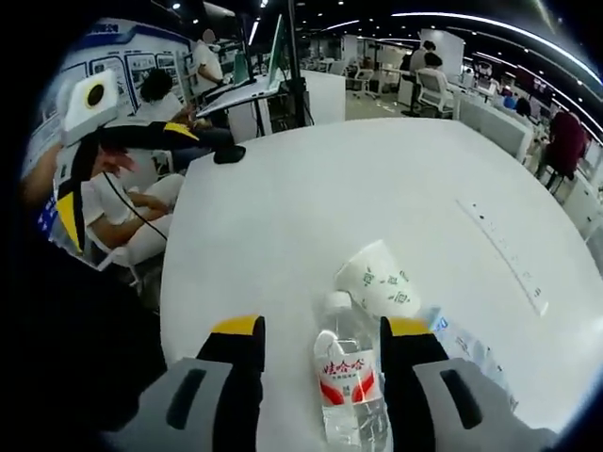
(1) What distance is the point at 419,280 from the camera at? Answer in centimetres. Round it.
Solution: Approx. 24 cm
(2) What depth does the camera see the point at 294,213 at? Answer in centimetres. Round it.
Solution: Approx. 34 cm
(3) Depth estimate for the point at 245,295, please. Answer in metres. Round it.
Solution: Approx. 0.25 m
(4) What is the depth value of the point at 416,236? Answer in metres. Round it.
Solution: Approx. 0.29 m
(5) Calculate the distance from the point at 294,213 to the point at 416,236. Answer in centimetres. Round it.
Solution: Approx. 21 cm
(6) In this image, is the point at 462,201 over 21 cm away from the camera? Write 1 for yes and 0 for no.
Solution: 1
